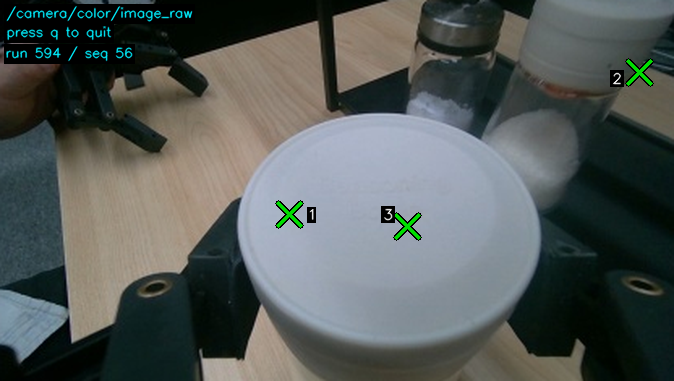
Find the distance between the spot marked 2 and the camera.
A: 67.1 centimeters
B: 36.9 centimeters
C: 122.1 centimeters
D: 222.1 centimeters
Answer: B: 36.9 centimeters
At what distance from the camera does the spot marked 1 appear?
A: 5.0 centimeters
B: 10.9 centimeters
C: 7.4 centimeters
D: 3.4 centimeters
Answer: C: 7.4 centimeters
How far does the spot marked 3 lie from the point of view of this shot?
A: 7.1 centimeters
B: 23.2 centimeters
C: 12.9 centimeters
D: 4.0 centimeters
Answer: A: 7.1 centimeters
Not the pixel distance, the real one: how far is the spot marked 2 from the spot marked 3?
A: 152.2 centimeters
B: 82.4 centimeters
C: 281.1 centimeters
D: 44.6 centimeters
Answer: D: 44.6 centimeters
